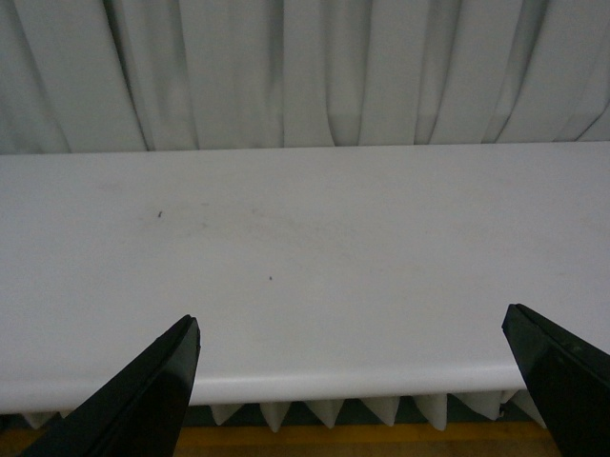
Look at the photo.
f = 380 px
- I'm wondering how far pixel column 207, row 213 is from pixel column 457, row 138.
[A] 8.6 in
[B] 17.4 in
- [B] 17.4 in
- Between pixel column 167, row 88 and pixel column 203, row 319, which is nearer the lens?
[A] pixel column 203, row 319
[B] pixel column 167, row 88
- [A] pixel column 203, row 319
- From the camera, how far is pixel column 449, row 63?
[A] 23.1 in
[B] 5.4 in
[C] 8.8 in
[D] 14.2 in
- [A] 23.1 in
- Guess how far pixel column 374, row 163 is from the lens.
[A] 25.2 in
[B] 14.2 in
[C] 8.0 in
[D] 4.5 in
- [A] 25.2 in
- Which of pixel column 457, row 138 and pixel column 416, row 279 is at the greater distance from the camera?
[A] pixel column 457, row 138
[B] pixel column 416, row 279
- [A] pixel column 457, row 138
